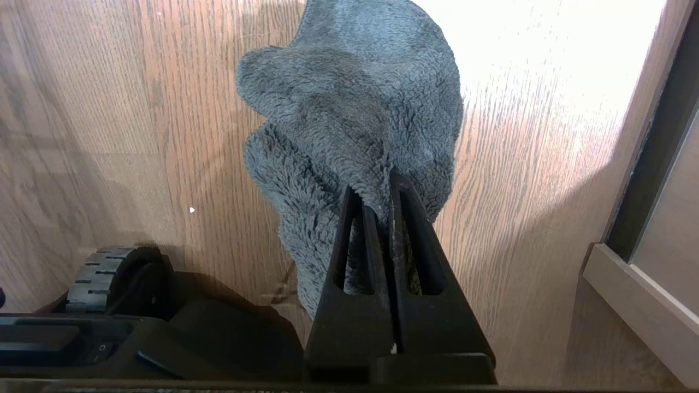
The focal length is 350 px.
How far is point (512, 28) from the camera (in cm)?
41.2
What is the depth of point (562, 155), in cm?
46.8
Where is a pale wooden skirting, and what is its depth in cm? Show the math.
Position in the image: (633, 306)
Edges: (632, 330), (670, 295)
Size in pixels = √((670 - 632)² + (330 - 295)²) = 52 px
True size ≈ 6.6 cm
Distance = focal length × true size / size in pixels = 350 × 6.6 / 52 = 44.4 cm
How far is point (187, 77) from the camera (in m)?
0.44
